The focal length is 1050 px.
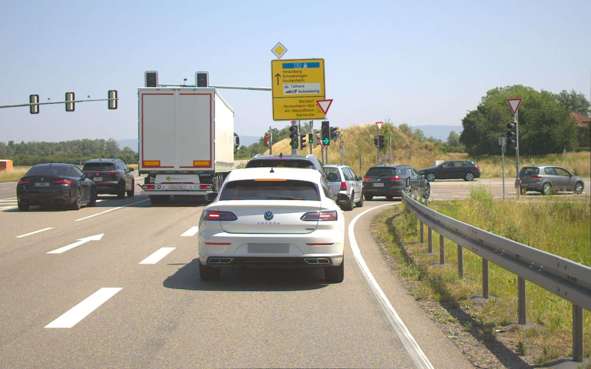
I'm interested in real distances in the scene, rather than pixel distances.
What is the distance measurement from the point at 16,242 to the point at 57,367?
12.5m

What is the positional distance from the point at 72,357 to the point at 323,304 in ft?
12.6

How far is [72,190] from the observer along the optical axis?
105ft

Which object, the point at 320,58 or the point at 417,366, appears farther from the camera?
the point at 320,58

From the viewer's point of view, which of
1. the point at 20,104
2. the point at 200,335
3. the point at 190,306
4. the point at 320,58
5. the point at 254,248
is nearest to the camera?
the point at 200,335

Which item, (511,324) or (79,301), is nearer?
(511,324)

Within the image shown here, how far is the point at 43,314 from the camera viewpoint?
1053cm

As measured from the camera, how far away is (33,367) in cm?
779

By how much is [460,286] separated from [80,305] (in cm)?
470

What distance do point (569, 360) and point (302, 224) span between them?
478cm

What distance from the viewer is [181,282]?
1293 cm

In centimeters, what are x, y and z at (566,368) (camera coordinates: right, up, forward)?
(206, -141, 796)

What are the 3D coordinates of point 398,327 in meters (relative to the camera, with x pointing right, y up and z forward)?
(0.95, -1.33, 9.59)

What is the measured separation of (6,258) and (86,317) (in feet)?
22.7

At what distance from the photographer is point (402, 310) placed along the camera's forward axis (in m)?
10.9

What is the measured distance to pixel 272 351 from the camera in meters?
8.50

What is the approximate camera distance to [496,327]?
993 centimetres

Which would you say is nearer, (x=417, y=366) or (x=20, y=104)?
(x=417, y=366)

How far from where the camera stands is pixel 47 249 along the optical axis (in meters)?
18.3

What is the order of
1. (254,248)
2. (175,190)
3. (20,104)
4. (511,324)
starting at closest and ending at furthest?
(511,324), (254,248), (175,190), (20,104)

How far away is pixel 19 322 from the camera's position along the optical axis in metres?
9.98

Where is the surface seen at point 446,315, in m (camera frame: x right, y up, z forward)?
(1.56, -1.36, 10.73)

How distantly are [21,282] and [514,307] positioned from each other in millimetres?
6102
